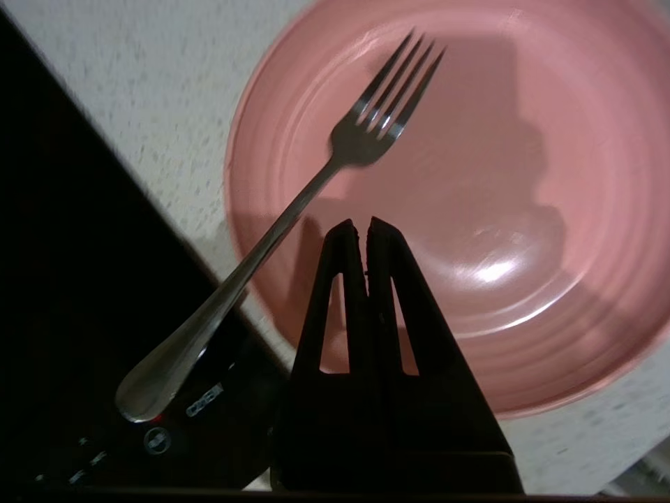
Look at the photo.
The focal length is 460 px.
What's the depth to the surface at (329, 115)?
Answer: 208 millimeters
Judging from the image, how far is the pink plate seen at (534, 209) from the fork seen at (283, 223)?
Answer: 109 millimeters
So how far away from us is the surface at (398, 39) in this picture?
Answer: 205 millimeters
